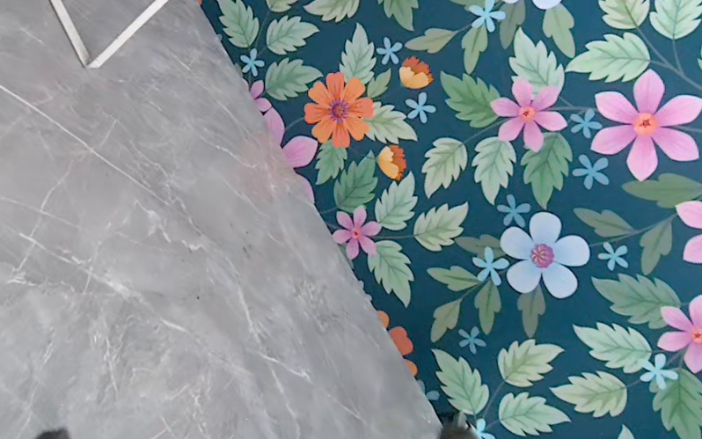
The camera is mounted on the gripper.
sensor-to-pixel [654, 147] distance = 65.5 centimetres
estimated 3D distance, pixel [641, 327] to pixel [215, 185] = 47.2 centimetres
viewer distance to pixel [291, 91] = 75.7 centimetres
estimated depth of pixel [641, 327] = 69.1 centimetres
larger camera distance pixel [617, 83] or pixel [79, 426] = pixel [617, 83]
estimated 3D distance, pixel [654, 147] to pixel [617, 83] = 7.1 centimetres
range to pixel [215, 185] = 51.7 centimetres
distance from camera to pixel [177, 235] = 43.2 centimetres
